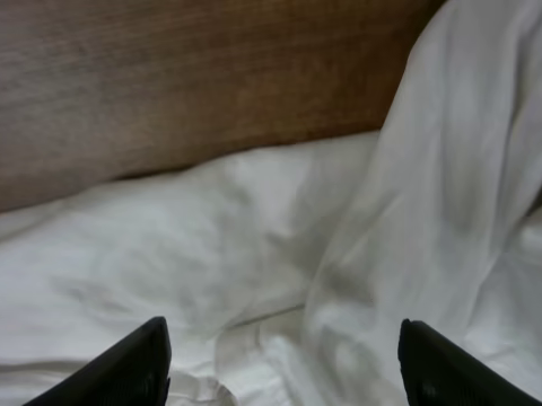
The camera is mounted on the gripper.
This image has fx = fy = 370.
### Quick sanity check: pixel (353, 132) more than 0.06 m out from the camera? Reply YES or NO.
YES

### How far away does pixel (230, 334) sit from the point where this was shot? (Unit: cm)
17

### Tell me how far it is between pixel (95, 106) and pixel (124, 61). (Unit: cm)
2

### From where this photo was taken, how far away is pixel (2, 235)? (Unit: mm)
171

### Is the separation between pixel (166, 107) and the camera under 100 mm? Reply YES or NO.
NO

